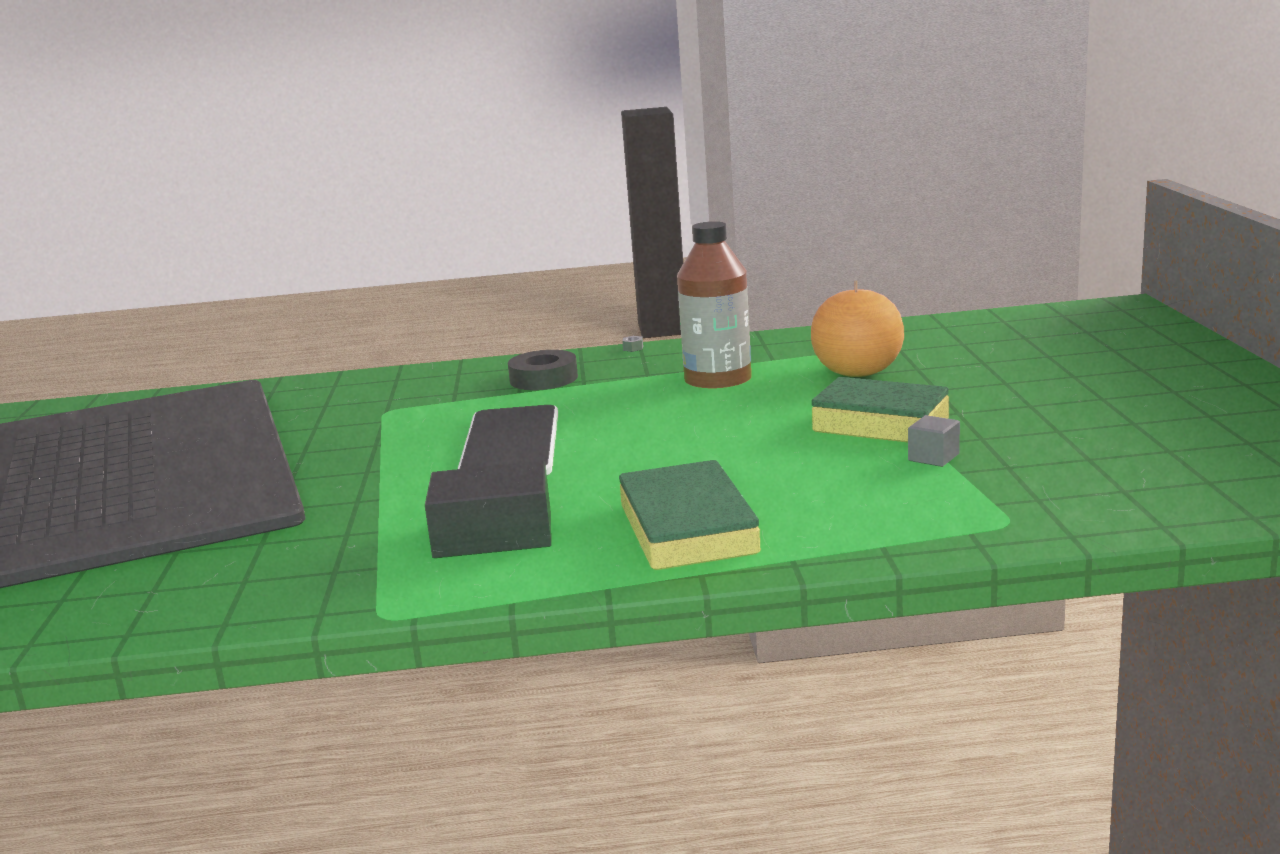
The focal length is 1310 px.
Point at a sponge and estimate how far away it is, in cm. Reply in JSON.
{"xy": [876, 407], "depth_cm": 100.5}
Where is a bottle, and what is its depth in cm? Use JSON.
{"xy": [714, 311], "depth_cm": 113.5}
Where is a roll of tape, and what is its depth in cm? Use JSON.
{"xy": [542, 369], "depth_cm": 119.0}
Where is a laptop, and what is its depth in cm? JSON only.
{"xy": [140, 481], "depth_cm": 101.7}
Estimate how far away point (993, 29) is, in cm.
208.4
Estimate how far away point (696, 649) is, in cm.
251.8
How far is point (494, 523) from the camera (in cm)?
86.7
